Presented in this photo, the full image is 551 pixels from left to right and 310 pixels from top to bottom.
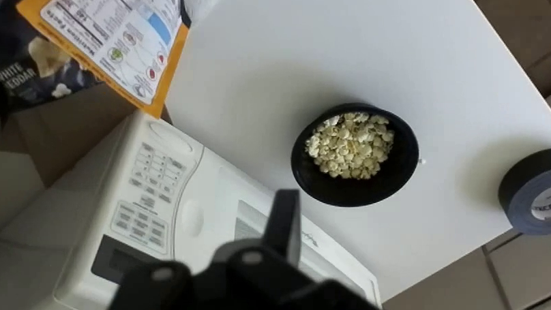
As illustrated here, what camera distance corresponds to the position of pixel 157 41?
53.0 centimetres

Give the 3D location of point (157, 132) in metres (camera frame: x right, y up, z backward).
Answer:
(-0.149, 0.029, -0.664)

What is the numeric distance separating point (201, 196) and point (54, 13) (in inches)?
10.82

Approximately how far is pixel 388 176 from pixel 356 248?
7.78 inches

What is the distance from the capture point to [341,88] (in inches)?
26.86

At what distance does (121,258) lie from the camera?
50.2 cm

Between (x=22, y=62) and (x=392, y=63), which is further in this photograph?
(x=392, y=63)

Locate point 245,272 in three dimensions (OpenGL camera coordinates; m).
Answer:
(-0.006, -0.026, -0.111)

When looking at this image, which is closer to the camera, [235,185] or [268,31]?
[268,31]

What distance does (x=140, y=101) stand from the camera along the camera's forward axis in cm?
48.7

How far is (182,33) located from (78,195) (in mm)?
225

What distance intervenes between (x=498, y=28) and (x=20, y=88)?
1.288m

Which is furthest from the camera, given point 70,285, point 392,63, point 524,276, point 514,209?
point 524,276

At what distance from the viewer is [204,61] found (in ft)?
2.167

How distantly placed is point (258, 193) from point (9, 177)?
1.160 feet

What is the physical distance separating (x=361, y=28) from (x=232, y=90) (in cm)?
19.2

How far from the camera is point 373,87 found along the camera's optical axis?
68.0 cm

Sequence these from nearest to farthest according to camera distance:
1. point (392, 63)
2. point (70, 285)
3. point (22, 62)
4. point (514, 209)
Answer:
1. point (70, 285)
2. point (22, 62)
3. point (392, 63)
4. point (514, 209)

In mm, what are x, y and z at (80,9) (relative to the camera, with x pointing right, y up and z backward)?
(-170, 129, -469)

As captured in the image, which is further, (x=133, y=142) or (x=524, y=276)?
(x=524, y=276)

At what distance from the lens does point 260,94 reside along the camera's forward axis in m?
0.690

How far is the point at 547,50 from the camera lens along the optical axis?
57.57 inches

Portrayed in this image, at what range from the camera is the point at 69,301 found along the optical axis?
461 millimetres
